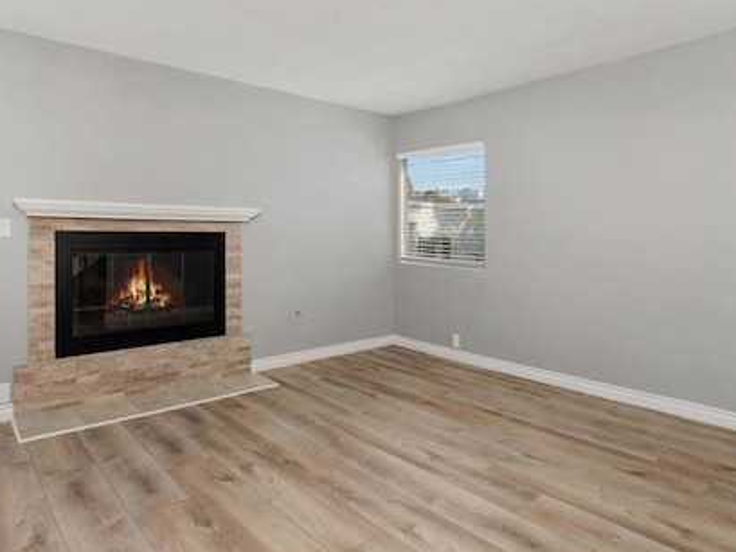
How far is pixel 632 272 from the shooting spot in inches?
142

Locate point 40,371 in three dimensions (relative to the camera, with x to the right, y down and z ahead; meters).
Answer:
(-2.23, 0.63, 4.07)

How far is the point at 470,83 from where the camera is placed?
14.3 feet

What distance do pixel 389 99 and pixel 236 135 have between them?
148 cm

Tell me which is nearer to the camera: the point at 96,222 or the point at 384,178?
the point at 96,222

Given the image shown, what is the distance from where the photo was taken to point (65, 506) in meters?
2.73

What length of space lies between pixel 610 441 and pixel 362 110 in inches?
158

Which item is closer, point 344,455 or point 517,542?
point 517,542

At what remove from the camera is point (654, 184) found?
11.3 feet

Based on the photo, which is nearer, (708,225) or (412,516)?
(412,516)

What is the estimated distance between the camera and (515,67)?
3893 mm

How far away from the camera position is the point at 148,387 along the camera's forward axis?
4478mm

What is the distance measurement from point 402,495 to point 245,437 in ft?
4.02

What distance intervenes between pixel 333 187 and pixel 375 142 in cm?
75

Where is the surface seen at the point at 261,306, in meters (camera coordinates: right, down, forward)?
(-0.94, 0.26, 5.02)

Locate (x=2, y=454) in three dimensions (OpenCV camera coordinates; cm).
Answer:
(-202, 98, 338)

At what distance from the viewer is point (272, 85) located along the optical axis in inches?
188

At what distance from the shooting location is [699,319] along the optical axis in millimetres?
3253

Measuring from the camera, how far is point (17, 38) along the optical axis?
12.4 feet

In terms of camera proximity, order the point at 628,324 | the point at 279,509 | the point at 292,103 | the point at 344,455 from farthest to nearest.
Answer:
the point at 292,103, the point at 628,324, the point at 344,455, the point at 279,509

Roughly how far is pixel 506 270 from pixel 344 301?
1769mm

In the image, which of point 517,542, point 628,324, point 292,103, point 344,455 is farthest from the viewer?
point 292,103

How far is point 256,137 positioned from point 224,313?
1.61m
